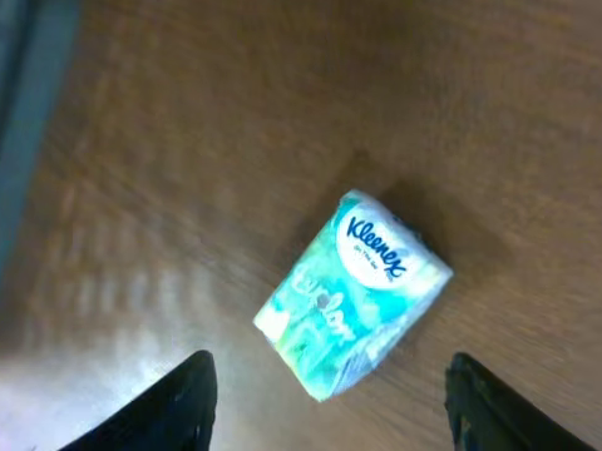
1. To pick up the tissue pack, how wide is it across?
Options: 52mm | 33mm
52mm
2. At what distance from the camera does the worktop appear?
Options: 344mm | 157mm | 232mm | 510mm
157mm
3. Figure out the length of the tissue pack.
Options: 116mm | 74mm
74mm
